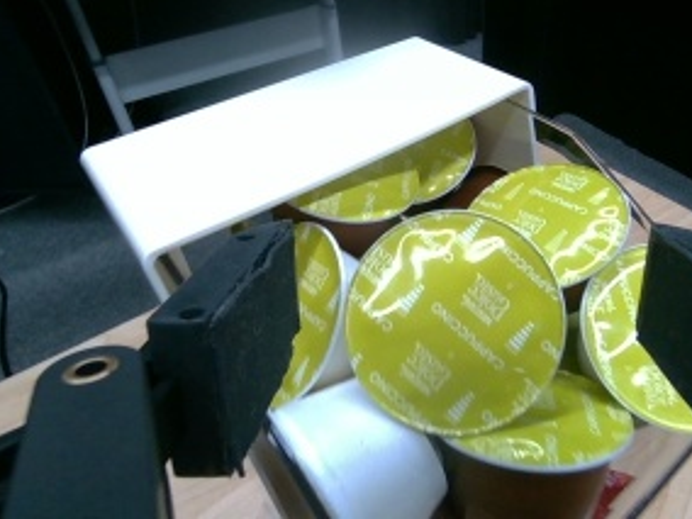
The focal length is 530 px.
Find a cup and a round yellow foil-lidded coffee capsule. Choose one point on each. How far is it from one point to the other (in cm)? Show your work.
Cup: pixel (364, 459), depth ≈ 11.8 cm
Round yellow foil-lidded coffee capsule: pixel (454, 310), depth ≈ 12.6 cm
Offset in the image plane ≈ 3.8 cm
Depth offset = 12.6 - 11.8 = 0.8 cm
Total distance = sqrt(offset in the image plane^2 + depth offset^2) = sqrt(3.8^2 + 0.8^2) = 3.9 cm
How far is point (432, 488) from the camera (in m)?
0.125
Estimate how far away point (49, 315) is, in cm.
126.6
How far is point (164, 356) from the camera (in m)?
0.066
